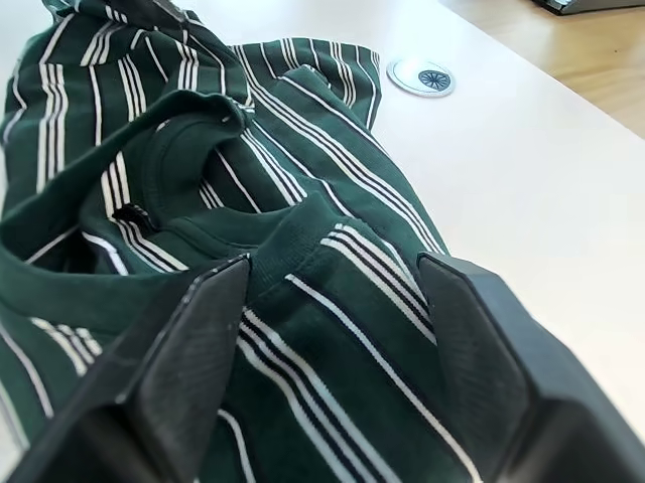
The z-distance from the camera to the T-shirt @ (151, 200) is 13.0 centimeters.
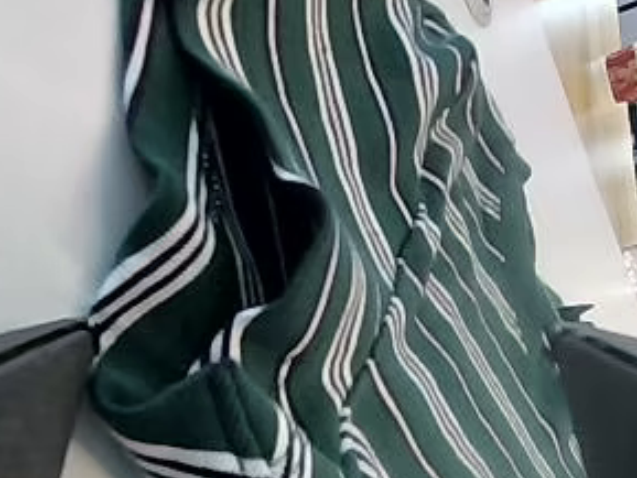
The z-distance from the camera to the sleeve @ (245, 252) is 12.1 centimeters.
